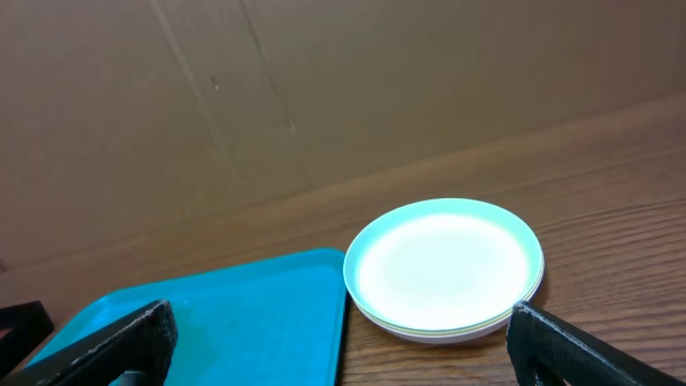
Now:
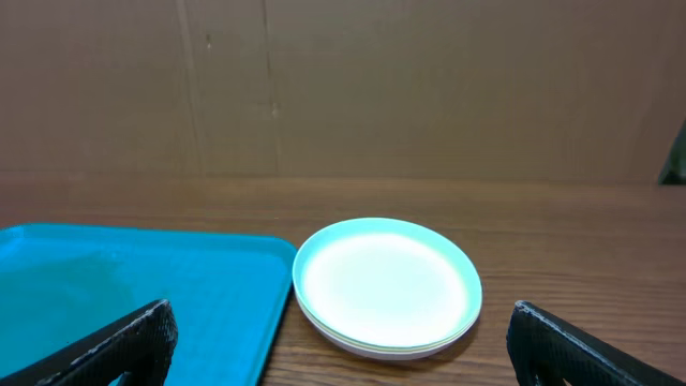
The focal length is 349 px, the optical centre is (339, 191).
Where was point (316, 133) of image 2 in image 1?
[337, 137]
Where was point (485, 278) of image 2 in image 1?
[543, 233]
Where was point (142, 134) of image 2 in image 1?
[182, 186]
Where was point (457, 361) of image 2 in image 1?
hidden
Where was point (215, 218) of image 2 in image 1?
[265, 244]
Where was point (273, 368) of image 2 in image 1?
[347, 374]
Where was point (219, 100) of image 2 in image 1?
[239, 134]
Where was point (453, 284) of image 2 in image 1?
[510, 249]
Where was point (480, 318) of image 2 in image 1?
[547, 277]
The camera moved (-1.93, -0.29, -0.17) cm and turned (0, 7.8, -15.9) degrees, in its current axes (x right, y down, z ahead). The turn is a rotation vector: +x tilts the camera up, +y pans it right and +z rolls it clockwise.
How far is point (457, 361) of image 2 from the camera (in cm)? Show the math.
In image 1: hidden, so can't triangulate
Estimated depth ≈ 28.5 cm
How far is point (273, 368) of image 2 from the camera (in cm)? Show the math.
In image 1: (347, 374)
Lens distortion: small
Without the rotation = (347, 374) rotated by (0, -7.8, 15.9) degrees = (248, 365)
Parallax in x = 248 - 273 = -25 px
Pixels from centre = 248 - 339 = -91 px
Depth = (focal length * move right - pixels from centre * move ahead) / parallax = (349 * (-1.93) - (-91) * (-0.17)) / (-25) = (-673.57 - 15.47) / (-25) = -689.04 / (-25) = 27.6 cm
